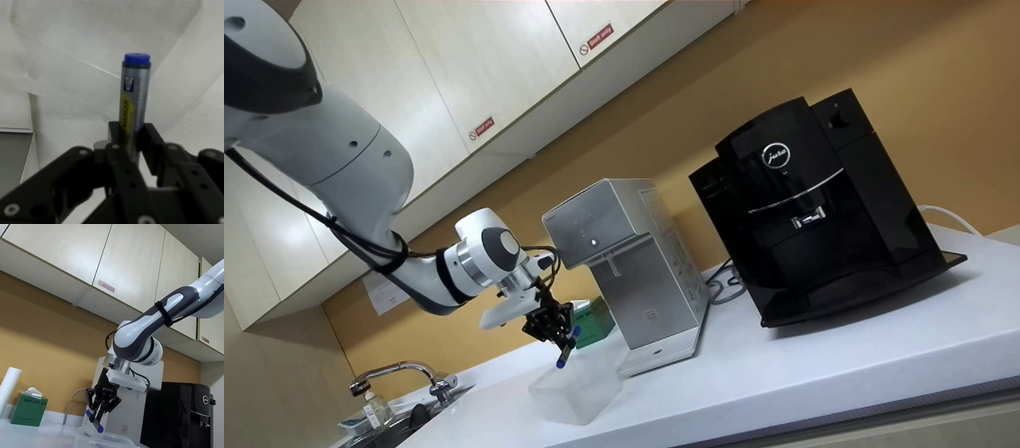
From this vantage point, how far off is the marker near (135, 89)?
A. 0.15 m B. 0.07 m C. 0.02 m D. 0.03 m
A
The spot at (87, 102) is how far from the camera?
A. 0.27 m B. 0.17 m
A
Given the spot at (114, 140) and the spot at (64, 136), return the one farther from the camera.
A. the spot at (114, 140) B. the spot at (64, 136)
B
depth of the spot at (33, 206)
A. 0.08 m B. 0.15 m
A
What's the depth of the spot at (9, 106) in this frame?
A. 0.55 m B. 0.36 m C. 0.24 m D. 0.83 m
C
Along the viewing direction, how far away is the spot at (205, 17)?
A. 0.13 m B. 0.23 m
B
